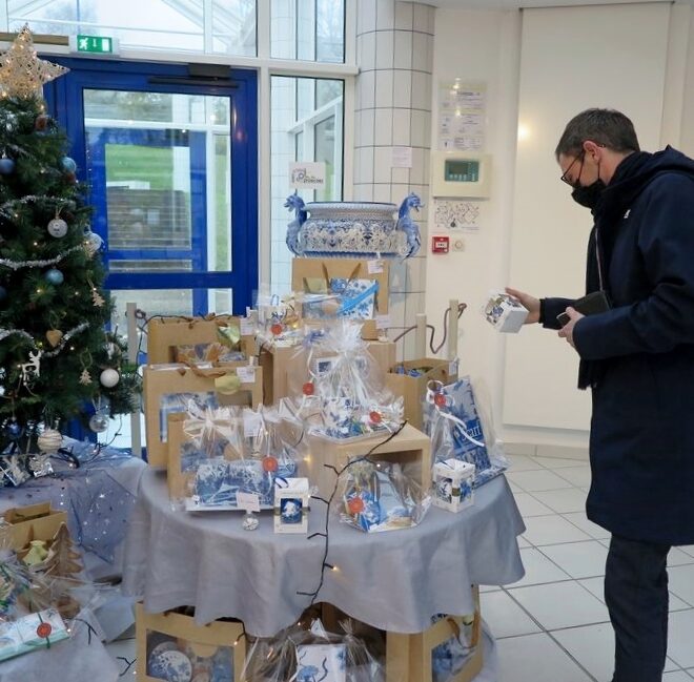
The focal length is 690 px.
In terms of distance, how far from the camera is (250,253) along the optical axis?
13.4 feet

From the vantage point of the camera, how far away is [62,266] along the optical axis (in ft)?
7.66

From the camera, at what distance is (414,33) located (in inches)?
146

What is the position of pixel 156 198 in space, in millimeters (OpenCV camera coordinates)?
(-1098, -823, 3941)

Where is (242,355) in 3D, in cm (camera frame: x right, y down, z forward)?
(-31, 4, 206)

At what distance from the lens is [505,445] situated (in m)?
4.14

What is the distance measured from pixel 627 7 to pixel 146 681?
380 centimetres

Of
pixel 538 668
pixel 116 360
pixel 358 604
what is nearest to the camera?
pixel 358 604

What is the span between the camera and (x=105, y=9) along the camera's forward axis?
369 cm

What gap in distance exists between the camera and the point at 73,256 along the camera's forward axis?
230cm

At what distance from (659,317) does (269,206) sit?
2889 mm

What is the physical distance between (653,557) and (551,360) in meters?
2.38

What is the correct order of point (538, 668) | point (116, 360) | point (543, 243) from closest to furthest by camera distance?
point (538, 668) < point (116, 360) < point (543, 243)

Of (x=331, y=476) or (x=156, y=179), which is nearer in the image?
(x=331, y=476)

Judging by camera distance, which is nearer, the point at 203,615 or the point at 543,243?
the point at 203,615

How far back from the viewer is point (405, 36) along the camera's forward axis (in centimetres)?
371

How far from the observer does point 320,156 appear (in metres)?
4.15

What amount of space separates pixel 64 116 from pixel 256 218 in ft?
3.78

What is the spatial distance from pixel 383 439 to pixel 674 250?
0.77 m

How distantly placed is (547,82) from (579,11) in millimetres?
392

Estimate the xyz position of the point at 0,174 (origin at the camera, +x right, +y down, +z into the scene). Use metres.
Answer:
(-1.13, -0.54, 2.24)

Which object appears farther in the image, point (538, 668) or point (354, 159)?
point (354, 159)

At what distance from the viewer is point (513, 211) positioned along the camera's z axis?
3.87m
